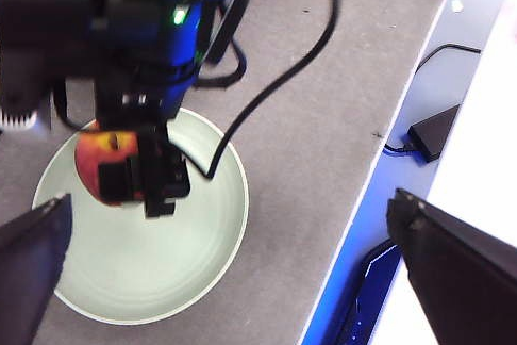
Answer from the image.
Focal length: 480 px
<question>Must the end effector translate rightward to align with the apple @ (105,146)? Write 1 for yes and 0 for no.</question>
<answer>0</answer>
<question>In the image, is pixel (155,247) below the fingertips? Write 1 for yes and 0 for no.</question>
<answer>1</answer>
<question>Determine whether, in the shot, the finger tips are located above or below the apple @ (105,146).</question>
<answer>below</answer>
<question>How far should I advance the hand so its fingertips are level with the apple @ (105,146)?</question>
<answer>20.1 cm</answer>
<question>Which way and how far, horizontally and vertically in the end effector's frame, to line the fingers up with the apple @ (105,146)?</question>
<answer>left 9.2 cm, then down 7.5 cm</answer>
